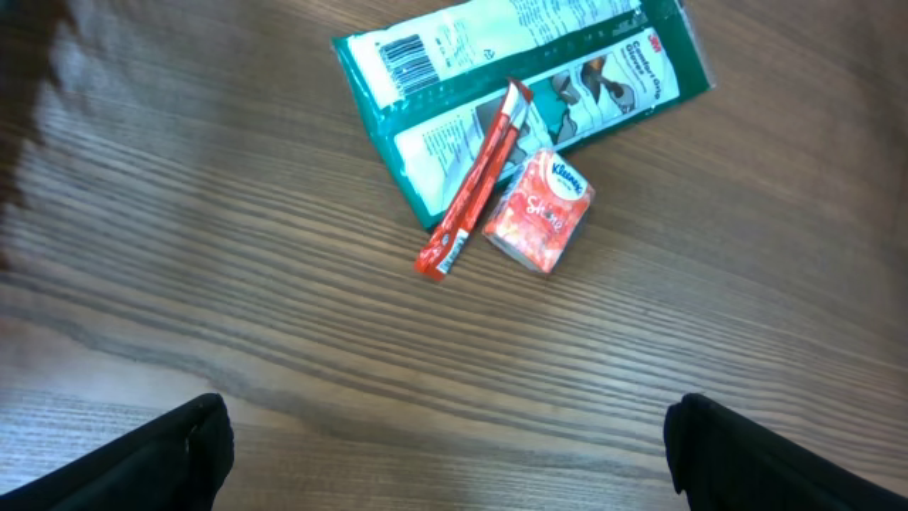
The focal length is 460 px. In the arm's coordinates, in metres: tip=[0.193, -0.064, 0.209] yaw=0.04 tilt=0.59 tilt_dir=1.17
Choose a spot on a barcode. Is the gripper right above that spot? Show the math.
Barcode: pixel (412, 70)
Going straight down, the gripper lands at: (363, 328)
Error right in the picture ≈ 0.027 m
Error up in the picture ≈ 0.175 m
Picture right, in the arm's axes = (cos(yaw), sin(yaw)) = (cos(0.04), sin(0.04)) = (0.999, 0.040)
Picture up, in the arm's axes = (-sin(yaw), cos(yaw)) = (-0.040, 0.999)
Move = error right * picture right + error up * picture up = 0.027 * (0.999, 0.040) + 0.175 * (-0.040, 0.999) = (0.020, 0.176) m
Goal = tip + move = (0.193, -0.064) + (0.020, 0.176) = (0.213, 0.112) m
Length of the move = sqrt(0.020^2 + 0.176^2) = 0.177 m
Lined up (within 0.02 m)? 0.177 >= 0.02, so no
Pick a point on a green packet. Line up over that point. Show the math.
Green packet: pixel (606, 58)
Going straight down, the gripper lands at: (363, 328)
Error right in the picture ≈ 0.182 m
Error up in the picture ≈ 0.208 m
Picture right, in the arm's axes = (cos(yaw), sin(yaw)) = (cos(0.04), sin(0.04)) = (0.999, 0.040)
Picture up, in the arm's axes = (-sin(yaw), cos(yaw)) = (-0.040, 0.999)
Move = error right * picture right + error up * picture up = 0.182 * (0.999, 0.040) + 0.208 * (-0.040, 0.999) = (0.173, 0.215) m
Goal = tip + move = (0.193, -0.064) + (0.173, 0.215) = (0.366, 0.151) m
Length of the move = sqrt(0.173^2 + 0.215^2) = 0.276 m
Lined up to begin with (within 0.02 m)? 0.276 >= 0.02, so no
